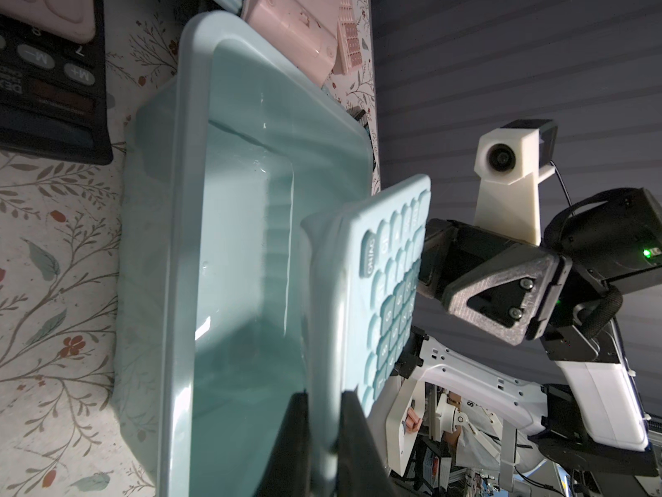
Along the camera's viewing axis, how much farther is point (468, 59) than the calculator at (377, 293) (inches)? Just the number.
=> 19.2
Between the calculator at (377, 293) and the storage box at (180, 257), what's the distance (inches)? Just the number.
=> 3.8
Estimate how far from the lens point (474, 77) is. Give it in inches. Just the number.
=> 23.9
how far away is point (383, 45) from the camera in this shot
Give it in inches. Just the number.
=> 26.7
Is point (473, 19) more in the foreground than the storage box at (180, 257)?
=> No
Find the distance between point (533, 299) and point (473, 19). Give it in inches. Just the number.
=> 25.0
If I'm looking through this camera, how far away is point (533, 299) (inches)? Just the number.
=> 7.1
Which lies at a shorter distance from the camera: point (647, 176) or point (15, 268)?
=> point (15, 268)
